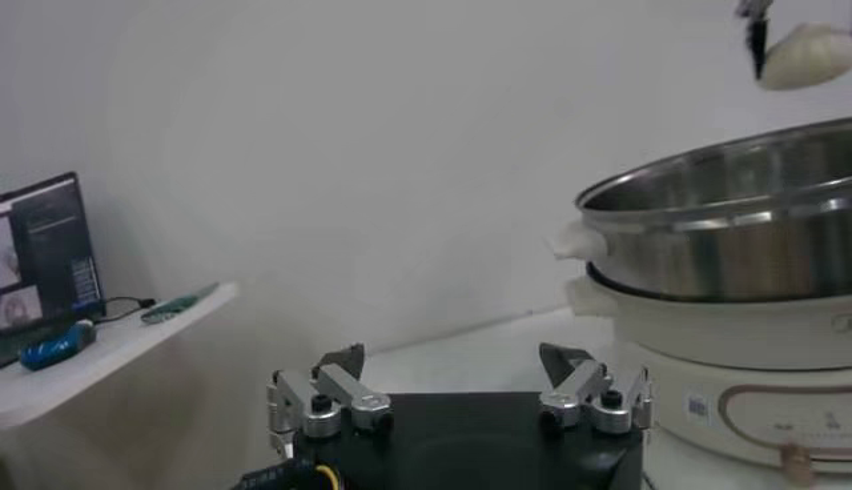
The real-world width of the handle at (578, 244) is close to 53 millimetres.
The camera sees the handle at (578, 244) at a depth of 391 millimetres.
